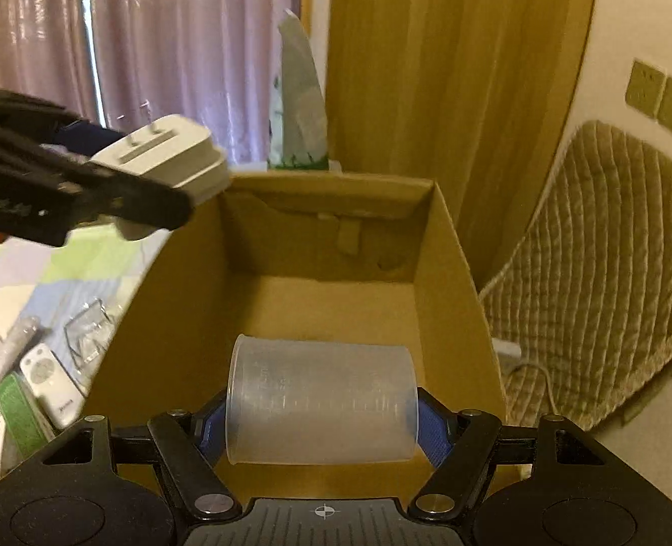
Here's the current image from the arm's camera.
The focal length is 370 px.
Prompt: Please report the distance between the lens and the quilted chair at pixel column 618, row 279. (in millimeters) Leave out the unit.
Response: 469

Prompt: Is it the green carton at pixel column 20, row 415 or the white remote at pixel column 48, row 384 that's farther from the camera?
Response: white remote

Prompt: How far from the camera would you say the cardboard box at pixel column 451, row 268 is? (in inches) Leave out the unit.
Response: 10.8

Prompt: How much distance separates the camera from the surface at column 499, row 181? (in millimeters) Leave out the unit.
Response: 736

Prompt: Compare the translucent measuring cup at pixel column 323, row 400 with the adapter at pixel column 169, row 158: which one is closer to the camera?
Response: translucent measuring cup

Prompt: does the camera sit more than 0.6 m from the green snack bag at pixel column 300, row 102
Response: nope

